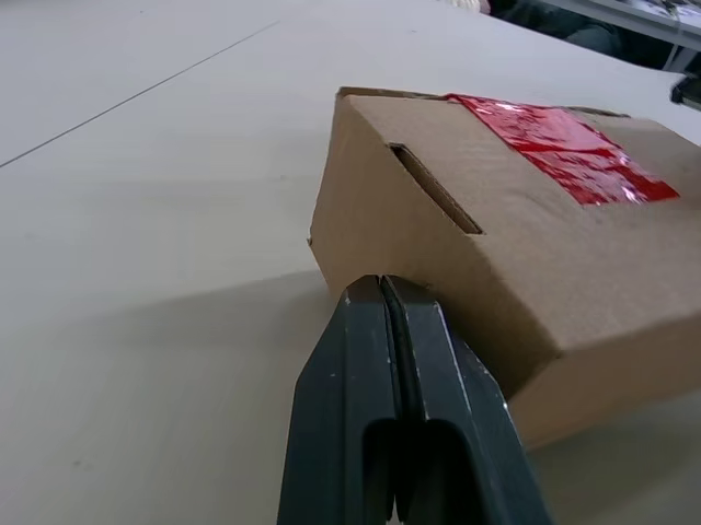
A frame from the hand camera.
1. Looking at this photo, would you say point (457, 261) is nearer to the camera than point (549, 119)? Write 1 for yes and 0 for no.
1
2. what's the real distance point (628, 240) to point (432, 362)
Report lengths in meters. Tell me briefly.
Close to 0.070m.
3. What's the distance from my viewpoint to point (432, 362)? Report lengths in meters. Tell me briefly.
It's roughly 0.062m from the lens.
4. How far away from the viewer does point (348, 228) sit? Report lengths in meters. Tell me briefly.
Looks like 0.123m.
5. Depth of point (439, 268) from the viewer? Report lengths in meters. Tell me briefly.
Looks like 0.089m.
